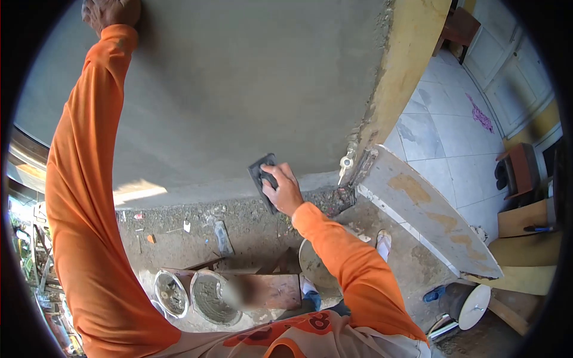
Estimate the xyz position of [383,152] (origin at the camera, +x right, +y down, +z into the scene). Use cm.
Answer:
(36.1, -12.2, 62.8)

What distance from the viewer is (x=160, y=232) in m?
1.504

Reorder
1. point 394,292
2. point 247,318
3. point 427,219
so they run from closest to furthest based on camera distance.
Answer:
point 394,292 < point 427,219 < point 247,318

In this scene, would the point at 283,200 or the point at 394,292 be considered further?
the point at 283,200

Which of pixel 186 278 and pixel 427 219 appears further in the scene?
pixel 186 278

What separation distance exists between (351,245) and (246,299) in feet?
2.064

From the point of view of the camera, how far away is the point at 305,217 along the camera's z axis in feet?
1.259

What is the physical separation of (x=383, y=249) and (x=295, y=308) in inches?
25.33

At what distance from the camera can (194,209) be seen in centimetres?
148.3

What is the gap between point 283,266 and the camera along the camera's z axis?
1.004 m

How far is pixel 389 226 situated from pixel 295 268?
730mm

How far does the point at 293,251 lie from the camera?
1.240 m

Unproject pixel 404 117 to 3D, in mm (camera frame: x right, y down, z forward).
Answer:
(892, -515, 1150)

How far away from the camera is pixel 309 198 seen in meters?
1.356

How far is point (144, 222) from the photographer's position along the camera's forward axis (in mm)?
1590

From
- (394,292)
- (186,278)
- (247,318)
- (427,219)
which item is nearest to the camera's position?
(394,292)

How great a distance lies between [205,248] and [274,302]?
38.80 inches

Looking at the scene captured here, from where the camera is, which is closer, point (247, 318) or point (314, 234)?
point (314, 234)

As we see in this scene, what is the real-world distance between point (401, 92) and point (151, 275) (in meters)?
2.478

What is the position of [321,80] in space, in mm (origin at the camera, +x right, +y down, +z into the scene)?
(61, -195, 302)

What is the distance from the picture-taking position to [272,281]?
0.701 meters

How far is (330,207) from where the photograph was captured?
4.247 feet

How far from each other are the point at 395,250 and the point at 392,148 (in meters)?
0.692
